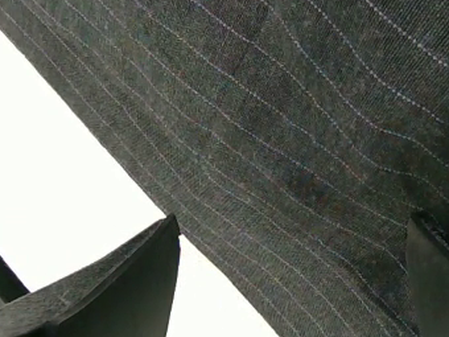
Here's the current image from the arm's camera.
<question>How far apart are the fingertips and the pinstriped cloth at [320, 41]? Use cm.</question>
<answer>Approximately 5.5 cm.</answer>
